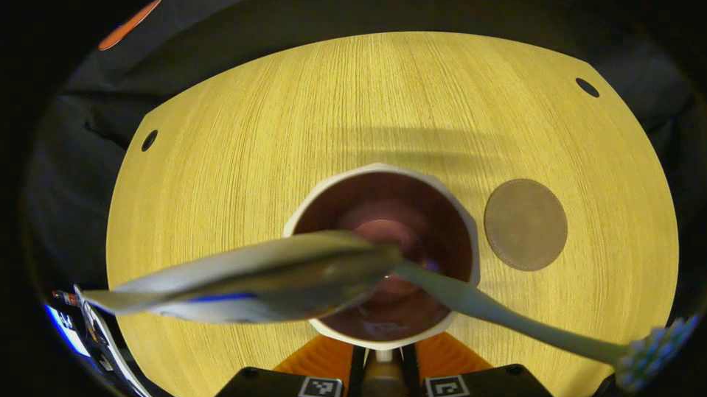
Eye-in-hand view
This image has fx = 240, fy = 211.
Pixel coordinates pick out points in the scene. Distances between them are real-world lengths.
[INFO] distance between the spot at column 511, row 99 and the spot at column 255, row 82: 42.8 centimeters
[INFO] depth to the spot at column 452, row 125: 27.8 centimeters
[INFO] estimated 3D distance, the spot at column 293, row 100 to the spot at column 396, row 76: 15.6 centimeters
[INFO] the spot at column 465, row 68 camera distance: 31.4 centimeters
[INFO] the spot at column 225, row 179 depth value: 29.0 centimeters
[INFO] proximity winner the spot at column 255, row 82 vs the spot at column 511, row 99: the spot at column 511, row 99
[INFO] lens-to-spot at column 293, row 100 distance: 31.5 centimeters
